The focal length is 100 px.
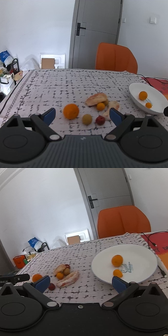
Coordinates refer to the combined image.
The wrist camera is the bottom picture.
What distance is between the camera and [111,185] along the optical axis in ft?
4.371

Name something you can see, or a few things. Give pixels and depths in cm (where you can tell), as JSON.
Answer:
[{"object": "loose fruits", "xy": [68, 279], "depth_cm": 28.8}, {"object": "red-orange mat", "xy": [165, 244]}, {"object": "black cable", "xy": [154, 244]}]

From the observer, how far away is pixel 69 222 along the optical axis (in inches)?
68.70

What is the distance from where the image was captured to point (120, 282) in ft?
0.332

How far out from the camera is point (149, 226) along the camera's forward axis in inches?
25.72

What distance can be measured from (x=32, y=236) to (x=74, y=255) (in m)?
1.916

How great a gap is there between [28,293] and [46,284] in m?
0.049

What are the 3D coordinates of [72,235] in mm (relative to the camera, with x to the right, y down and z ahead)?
(-230, -323, 1823)

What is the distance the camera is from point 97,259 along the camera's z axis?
1.051 feet

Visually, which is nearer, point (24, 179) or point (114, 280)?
point (114, 280)

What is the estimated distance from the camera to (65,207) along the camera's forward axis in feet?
5.320

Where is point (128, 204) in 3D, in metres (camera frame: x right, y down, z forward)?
(0.803, -0.852, 1.435)

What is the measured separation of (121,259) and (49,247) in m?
1.968

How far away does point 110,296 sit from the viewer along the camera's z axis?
0.212 m

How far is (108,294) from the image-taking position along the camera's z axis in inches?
8.63

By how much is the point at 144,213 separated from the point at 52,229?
170.6 cm

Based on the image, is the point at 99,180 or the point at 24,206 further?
the point at 24,206

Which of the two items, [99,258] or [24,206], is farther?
[24,206]
